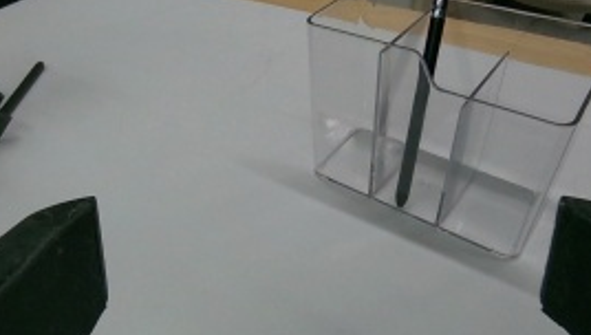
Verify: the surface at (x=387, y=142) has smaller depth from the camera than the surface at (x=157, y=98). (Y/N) Y
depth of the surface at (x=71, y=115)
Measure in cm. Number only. 37.1
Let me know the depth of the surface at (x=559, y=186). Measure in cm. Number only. 28.3
